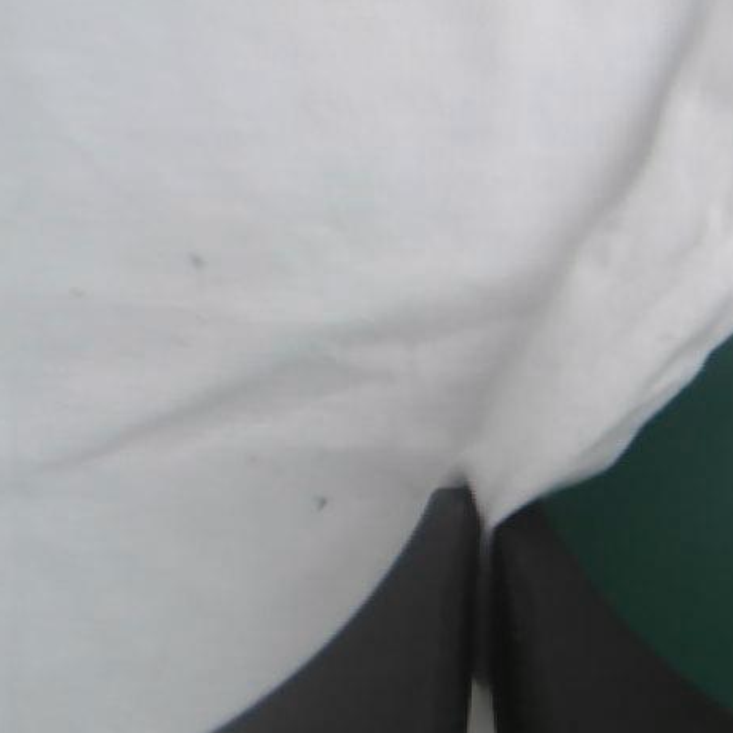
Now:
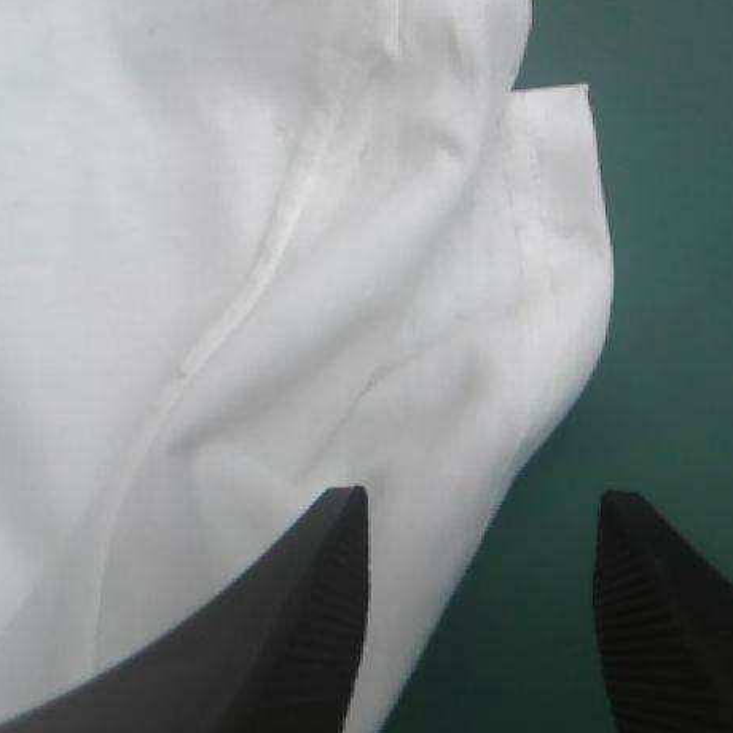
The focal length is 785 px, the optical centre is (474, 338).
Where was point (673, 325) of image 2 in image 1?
out of view
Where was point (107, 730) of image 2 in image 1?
on the gripper
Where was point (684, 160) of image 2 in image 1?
out of view
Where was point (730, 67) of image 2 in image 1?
out of view
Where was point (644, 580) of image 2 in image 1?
on the gripper
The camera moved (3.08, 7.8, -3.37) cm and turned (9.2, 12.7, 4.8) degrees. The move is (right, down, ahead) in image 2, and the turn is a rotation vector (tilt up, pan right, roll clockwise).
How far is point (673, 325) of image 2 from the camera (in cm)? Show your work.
In image 1: out of view, so can't triangulate
Depth ≈ 19.1 cm
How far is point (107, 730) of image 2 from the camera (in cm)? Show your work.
In image 1: it moves with the camera, so can't triangulate
Depth ≈ 6.1 cm
